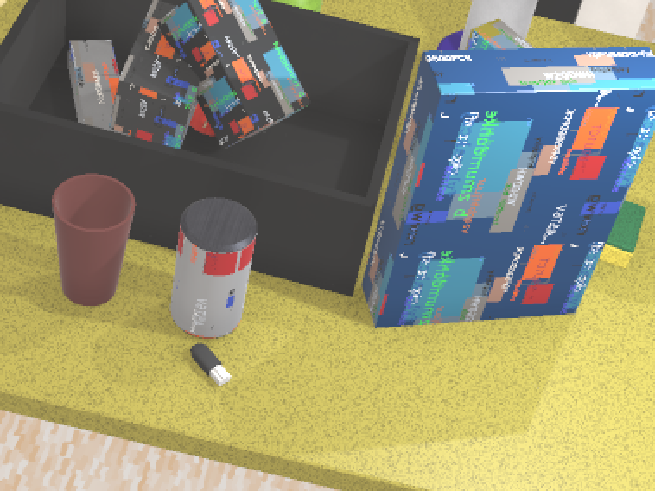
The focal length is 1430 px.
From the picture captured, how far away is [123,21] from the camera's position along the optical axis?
4.929 ft

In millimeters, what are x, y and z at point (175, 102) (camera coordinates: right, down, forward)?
(-140, -131, 1313)

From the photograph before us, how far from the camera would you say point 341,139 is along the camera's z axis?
59.26 inches

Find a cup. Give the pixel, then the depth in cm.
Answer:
[85, 248], 122.8 cm

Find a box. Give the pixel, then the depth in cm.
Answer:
[234,61], 129.6 cm

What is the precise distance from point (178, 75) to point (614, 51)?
0.40m

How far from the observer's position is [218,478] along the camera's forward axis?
211.9 cm

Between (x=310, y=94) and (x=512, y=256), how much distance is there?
0.34 metres

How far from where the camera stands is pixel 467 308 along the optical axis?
4.400ft

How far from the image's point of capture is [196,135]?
1473mm

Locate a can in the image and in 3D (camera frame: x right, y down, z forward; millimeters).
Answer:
[213, 267], at (-97, 18, 1218)

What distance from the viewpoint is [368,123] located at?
153.0cm

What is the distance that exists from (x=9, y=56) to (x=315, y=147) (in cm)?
33.0

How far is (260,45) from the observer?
131.2cm

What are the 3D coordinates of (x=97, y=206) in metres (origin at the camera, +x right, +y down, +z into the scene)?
(-0.206, -0.035, 1.280)

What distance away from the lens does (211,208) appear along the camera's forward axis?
123.4 centimetres

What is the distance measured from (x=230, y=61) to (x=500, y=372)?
1.241 ft
